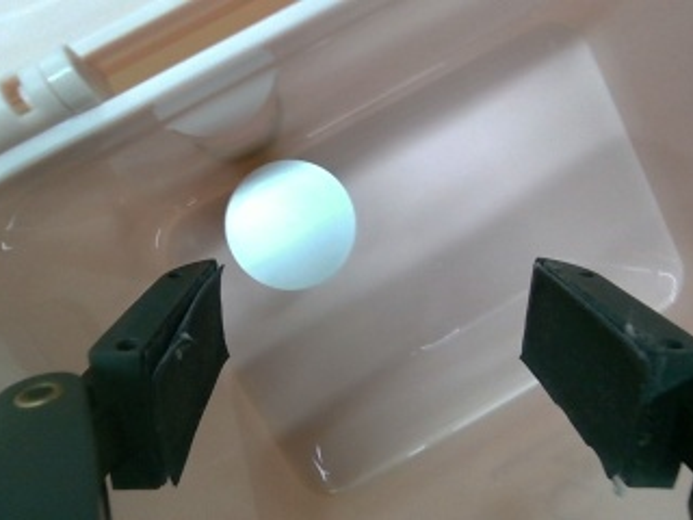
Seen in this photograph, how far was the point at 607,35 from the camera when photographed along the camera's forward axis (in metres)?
0.199

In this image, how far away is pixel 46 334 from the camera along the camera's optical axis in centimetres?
9.7

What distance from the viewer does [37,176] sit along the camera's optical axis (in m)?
0.071

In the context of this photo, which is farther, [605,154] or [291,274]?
[605,154]

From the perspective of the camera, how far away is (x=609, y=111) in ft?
0.682

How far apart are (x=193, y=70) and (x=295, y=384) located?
15.9 centimetres

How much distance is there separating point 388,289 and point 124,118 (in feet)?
0.490

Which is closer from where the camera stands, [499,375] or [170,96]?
[170,96]

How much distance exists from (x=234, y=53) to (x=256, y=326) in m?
0.144

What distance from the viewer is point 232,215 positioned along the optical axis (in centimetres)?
14.0

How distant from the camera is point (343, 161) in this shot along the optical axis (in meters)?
0.195

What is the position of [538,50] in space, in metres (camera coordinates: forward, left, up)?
(0.200, -0.081, 0.088)

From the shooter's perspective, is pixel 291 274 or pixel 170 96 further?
pixel 291 274

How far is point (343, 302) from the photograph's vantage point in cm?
20.3

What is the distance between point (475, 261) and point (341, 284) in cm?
6.0

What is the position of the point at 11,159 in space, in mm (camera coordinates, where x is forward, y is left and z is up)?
(65, 48, 14)

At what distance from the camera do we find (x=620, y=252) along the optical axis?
0.713ft

